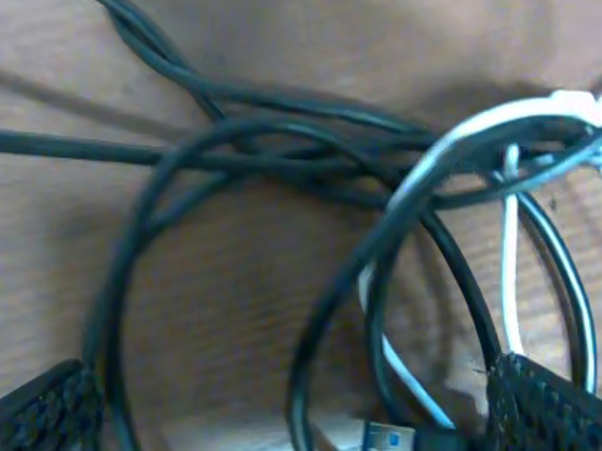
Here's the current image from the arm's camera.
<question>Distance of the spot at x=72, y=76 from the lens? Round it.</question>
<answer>14 centimeters.</answer>
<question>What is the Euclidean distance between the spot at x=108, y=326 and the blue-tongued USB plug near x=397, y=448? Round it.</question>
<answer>8 centimeters.</answer>
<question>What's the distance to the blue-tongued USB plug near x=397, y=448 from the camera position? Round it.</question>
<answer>12 centimeters.</answer>
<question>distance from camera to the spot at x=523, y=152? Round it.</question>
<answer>13 centimeters.</answer>
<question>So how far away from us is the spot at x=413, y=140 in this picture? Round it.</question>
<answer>14 centimeters.</answer>
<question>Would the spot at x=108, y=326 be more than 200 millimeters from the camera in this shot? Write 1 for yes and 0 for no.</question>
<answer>0</answer>
